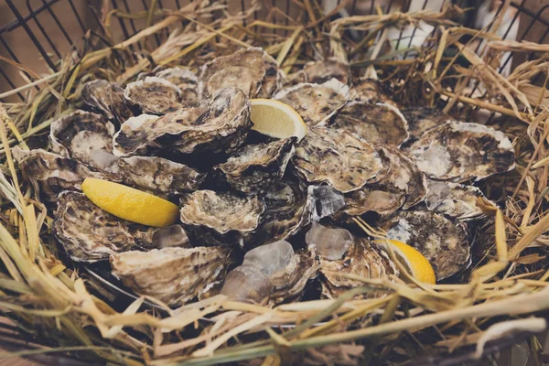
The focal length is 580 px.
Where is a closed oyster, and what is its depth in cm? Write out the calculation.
Position in the image: (190, 128)
Opposite edges: (113, 145), (249, 115)
Apparent size = √((249 - 113)² + (145 - 115)²) = 139 px
Real size ≈ 10.2 cm
Distance from the camera = focal length · real size / apparent size = 580 · 10.2 / 139 = 42.6 cm
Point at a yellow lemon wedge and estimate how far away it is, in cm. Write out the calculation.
Position in the image: (130, 203)
Opposite edges: (82, 186), (177, 219)
Apparent size = √((177 - 82)² + (219 - 186)²) = 101 px
Real size ≈ 7.3 cm
Distance from the camera = focal length · real size / apparent size = 580 · 7.3 / 101 = 41.9 cm
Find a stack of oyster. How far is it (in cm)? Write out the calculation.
Position in the image: (262, 179)
Opposite edges: (24, 172), (511, 168)
Apparent size = √((511 - 24)² + (172 - 168)²) = 487 px
Real size ≈ 37.7 cm
Distance from the camera = focal length · real size / apparent size = 580 · 37.7 / 487 = 44.9 cm
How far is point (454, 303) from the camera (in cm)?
35.5
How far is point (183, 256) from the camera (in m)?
0.395
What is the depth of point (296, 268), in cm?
40.8
